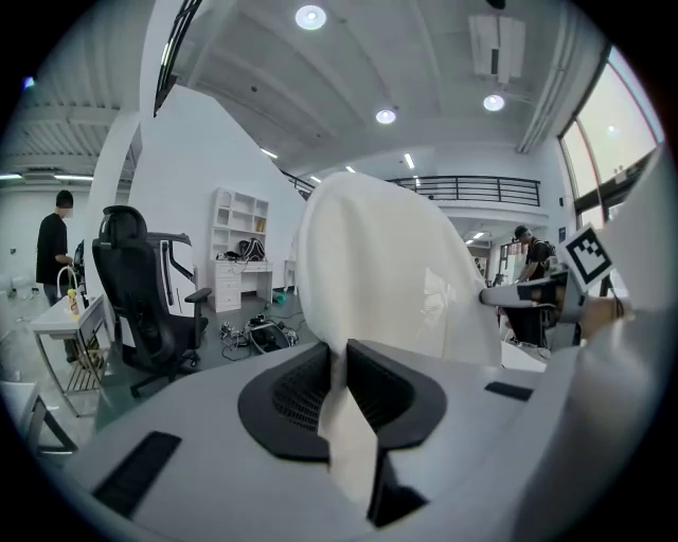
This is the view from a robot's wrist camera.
Quick check: how far is pixel (477, 200) from pixel (225, 296) in m? A rough figure will do.
=> Around 6.0 m.
Estimate how far pixel (256, 182) lies from pixel (247, 293) in the physical scene. Give it in m. A rough figure will do.
=> Looks like 2.2 m.
What is the distance between the camera and pixel (297, 198) in m? A rough figure will do.
=> 3.6 m from the camera.
How distant is pixel (303, 324) from pixel (259, 241) in m? A rough figure will do.
=> That's roughly 1.5 m.
